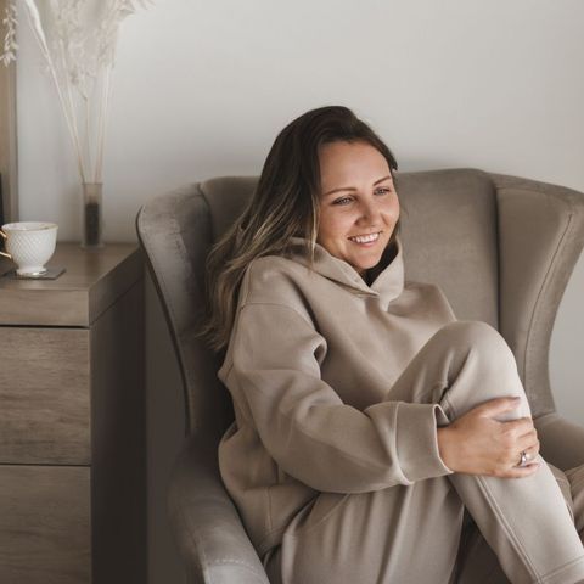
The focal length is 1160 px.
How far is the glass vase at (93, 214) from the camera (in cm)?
220.1
